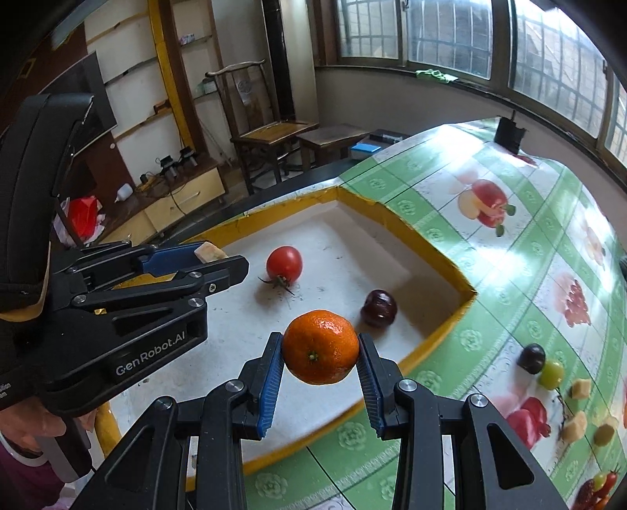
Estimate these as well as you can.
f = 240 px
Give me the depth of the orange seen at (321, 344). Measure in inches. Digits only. 3.9
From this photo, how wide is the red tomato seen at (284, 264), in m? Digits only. 0.031
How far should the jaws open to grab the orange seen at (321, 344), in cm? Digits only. 3.4
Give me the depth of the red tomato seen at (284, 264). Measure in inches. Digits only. 7.8
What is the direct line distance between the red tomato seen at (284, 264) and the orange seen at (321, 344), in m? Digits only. 0.111
